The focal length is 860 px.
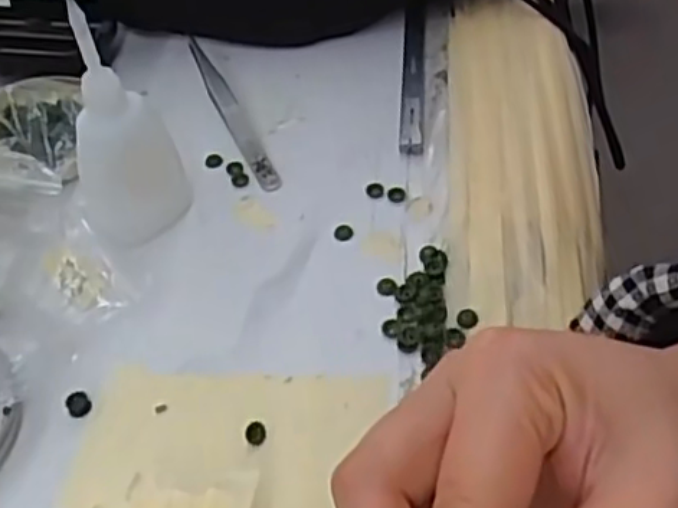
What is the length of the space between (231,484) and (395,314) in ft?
0.340

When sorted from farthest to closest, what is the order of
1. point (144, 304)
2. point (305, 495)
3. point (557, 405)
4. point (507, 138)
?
point (507, 138), point (144, 304), point (305, 495), point (557, 405)

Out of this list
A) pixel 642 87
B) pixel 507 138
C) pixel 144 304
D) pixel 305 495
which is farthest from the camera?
pixel 642 87

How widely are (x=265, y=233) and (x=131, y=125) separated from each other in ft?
0.246

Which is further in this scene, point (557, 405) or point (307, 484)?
point (307, 484)

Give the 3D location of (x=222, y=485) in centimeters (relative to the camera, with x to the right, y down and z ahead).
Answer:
(-3.6, 7.1, 27.5)

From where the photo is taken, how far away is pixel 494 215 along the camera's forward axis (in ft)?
1.205

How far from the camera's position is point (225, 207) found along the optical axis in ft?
1.300

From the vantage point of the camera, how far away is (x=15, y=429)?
0.329 metres

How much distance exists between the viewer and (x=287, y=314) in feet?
1.162

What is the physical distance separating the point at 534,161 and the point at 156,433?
199 mm

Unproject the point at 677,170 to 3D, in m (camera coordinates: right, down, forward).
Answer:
(0.693, -0.171, 1.729)

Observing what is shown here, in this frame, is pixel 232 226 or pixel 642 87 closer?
pixel 232 226

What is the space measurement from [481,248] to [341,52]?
0.168m

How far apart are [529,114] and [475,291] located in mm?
109

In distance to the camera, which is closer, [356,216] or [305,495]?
[305,495]

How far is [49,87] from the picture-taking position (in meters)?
0.449

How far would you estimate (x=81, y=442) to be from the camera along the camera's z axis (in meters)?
0.324

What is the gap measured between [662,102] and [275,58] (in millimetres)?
1412

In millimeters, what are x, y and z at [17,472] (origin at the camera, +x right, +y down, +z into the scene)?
(-115, 78, 319)

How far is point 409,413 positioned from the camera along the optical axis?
0.699ft

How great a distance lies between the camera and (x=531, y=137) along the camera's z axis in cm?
39.6

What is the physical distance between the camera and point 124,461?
318 mm
